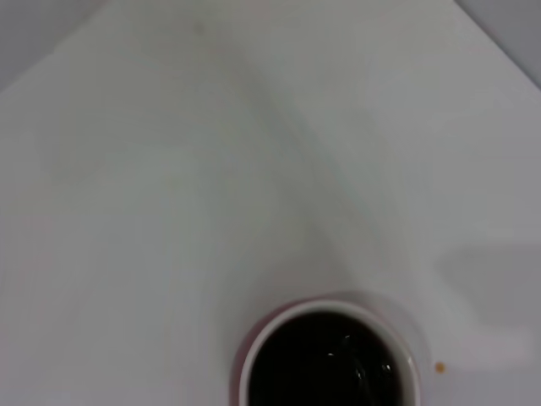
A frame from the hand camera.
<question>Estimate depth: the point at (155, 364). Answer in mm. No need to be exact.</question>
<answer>It's about 301 mm away.</answer>
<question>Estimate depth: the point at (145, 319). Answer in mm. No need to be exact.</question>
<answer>It's about 308 mm away.</answer>
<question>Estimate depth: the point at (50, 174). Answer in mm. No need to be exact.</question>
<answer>It's about 334 mm away.</answer>
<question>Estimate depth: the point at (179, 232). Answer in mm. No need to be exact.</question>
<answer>It's about 326 mm away.</answer>
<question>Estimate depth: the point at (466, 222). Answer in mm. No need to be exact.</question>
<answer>It's about 334 mm away.</answer>
